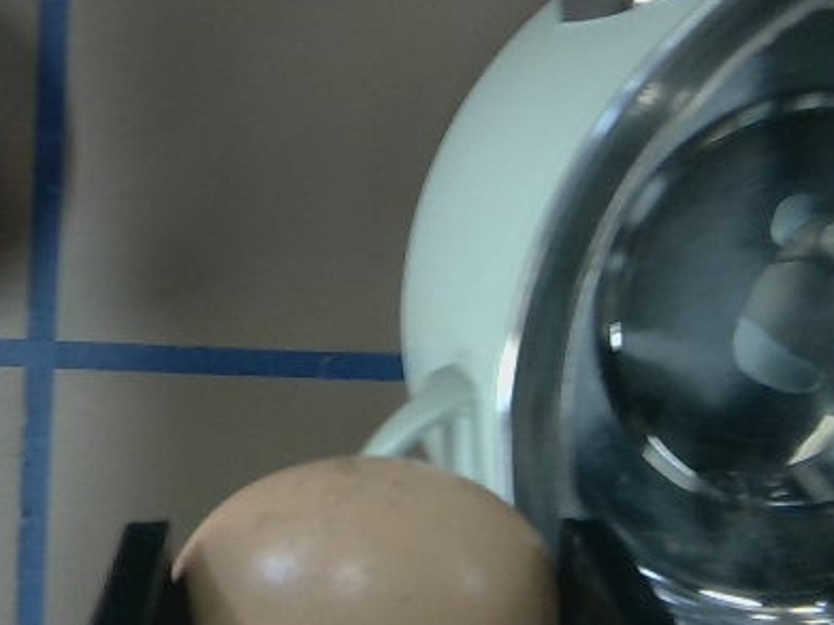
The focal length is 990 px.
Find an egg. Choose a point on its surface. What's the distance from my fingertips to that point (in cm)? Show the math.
Where the fingertips would meet: pixel (363, 570), depth ~ 16.0 cm
Egg: pixel (363, 591), depth ~ 13.5 cm
Forward = object depth - fingertip depth = 13.5 - 16.0 = -2.5 cm
Right of the fingertips ~ -0.2 cm
Down from the fingertips ~ -0.6 cm
Straight-line distance = sqrt(forward**2 + right**2 + down**2) = sqrt((-2.5)**2 + (-0.2)**2 + (-0.6)**2) = 2.6 cm
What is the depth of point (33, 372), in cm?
33.9
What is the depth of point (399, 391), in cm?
34.4
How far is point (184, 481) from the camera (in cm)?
34.7
